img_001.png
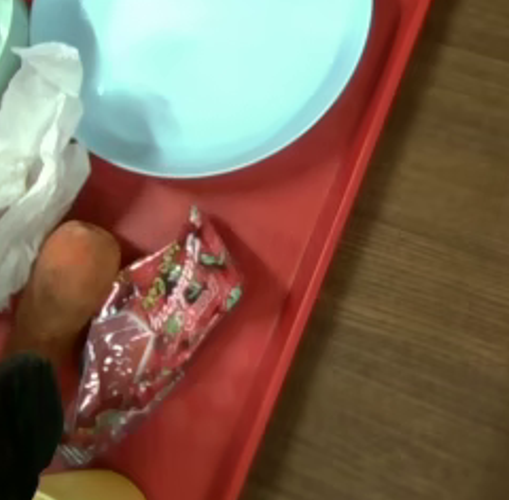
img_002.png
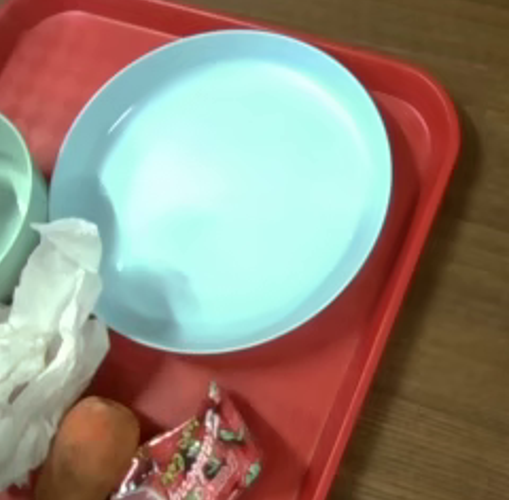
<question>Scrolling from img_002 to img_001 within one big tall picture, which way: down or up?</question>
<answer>down</answer>
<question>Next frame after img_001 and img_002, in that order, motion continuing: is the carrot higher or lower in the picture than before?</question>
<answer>lower</answer>
